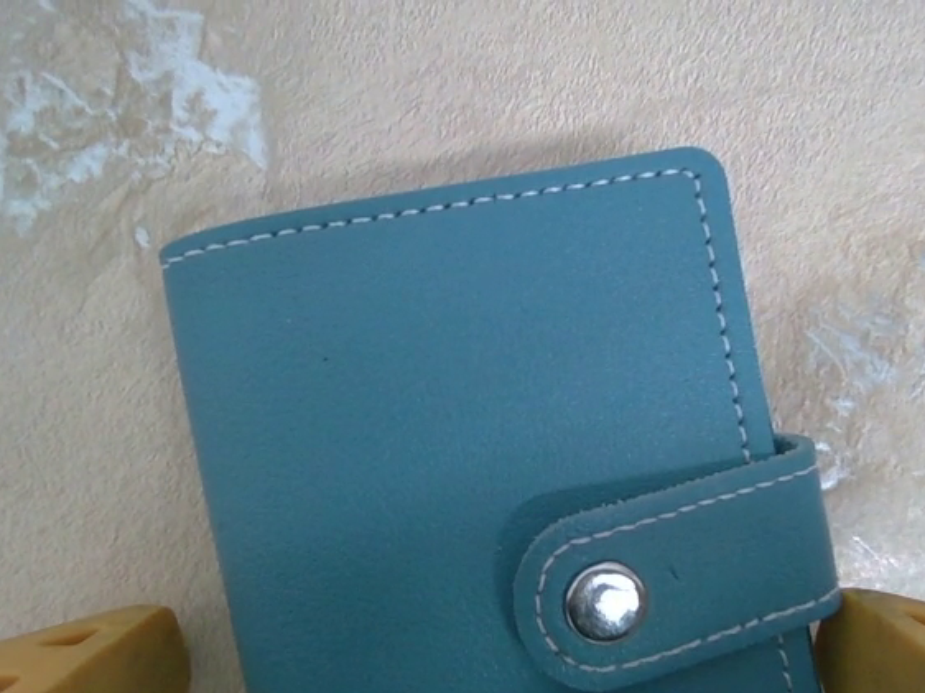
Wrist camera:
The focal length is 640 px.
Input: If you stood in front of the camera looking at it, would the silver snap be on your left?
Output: yes
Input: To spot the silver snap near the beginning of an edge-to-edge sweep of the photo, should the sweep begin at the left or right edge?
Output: right
